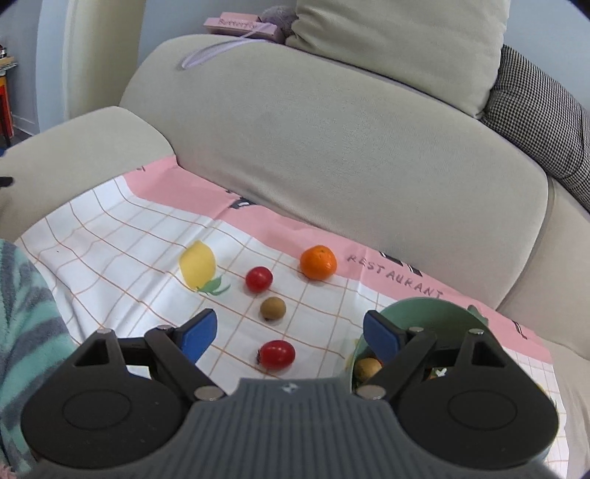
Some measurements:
**I'm curious, is the small brown fruit near (273, 308) narrower than 1 cm? (Y/N)**
N

**From the small brown fruit near (273, 308) to the red fruit near (277, 355): what is the 3D move in camera-relative left/right, up/down and forward/back? (in centimetres)**
right: 0.6 cm, down: 3.7 cm, back: 4.2 cm

**To get to the green bowl near (445, 318) in this view, which way must the small brown fruit near (273, 308) slide, left or right?**
right

**Considering the gripper fingers open to 2 cm, is the red fruit near (277, 355) narrow enough to fit between them? (Y/N)**
N

